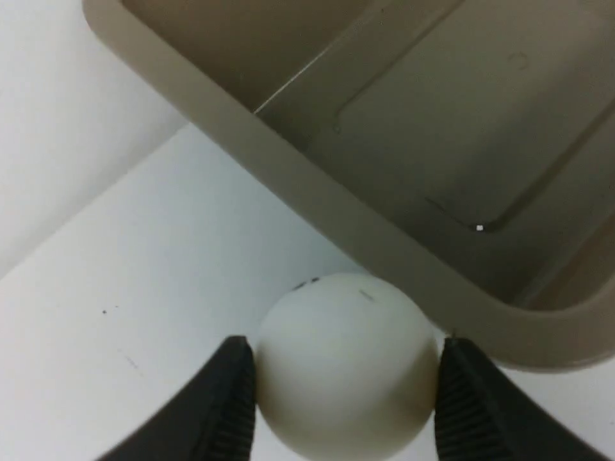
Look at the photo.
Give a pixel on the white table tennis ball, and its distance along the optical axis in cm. (344, 364), 10.6cm
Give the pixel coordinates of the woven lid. Not in the image
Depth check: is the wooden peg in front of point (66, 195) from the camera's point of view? Not visible
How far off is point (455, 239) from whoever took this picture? ~25.0cm
